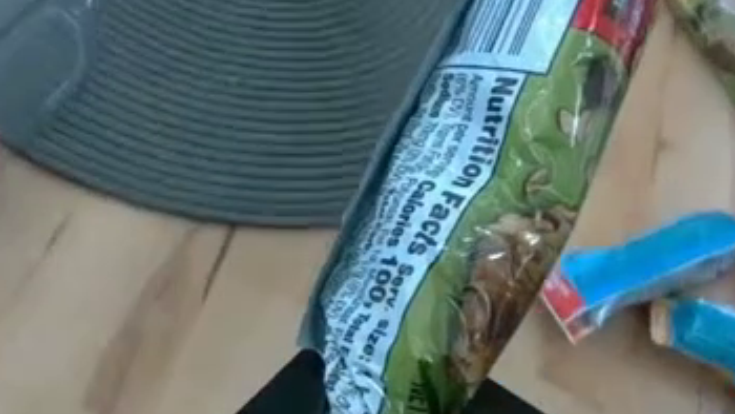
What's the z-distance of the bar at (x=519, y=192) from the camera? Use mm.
90 millimeters.
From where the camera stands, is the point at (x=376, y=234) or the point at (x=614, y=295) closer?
The point at (x=376, y=234) sits closer.
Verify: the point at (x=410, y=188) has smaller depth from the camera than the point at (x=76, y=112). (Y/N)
Y.
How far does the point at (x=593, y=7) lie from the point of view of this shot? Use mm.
I'd say 96 millimeters.
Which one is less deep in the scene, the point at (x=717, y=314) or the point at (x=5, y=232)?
The point at (x=5, y=232) is closer.
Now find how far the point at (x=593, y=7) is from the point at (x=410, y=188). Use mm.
They're about 35 millimeters apart.
